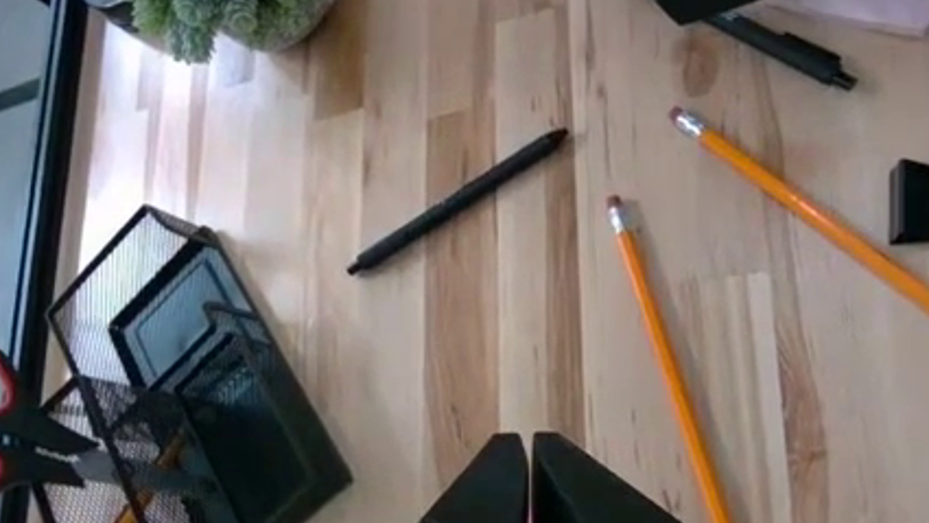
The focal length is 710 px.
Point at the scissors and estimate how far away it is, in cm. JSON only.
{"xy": [49, 454], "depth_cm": 34.4}
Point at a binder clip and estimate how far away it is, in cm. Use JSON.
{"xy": [919, 184], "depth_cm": 28.8}
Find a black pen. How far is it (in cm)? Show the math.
Position in the image: (536, 152)
Edges: (349, 273), (565, 131)
Size in the image = sqrt((565 - 349)^2 + (273 - 131)^2) = 258 px
Actual size ≈ 14.3 cm
Distance = focal length * actual size / size in the image = 710 * 14.3 / 258 = 39.4 cm
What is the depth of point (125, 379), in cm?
47.2
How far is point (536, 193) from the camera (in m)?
0.37
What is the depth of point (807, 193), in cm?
31.4
